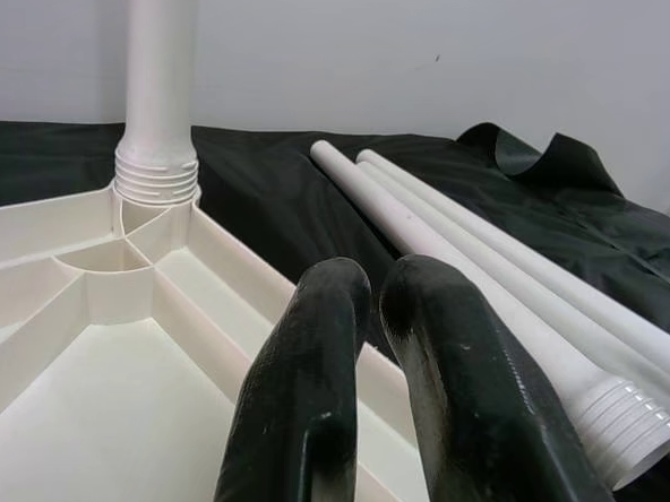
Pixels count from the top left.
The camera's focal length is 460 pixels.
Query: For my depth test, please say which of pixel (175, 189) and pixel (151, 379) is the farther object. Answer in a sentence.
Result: That would be pixel (175, 189).
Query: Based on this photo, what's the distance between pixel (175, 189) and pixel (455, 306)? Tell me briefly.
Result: Straight line: 10.6 inches.
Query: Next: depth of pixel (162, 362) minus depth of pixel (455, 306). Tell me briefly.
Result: Looks like 6.6 inches.
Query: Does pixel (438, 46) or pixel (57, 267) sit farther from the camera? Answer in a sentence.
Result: I'd go with pixel (438, 46).
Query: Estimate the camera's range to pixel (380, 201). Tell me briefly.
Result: Roughly 16.4 inches.
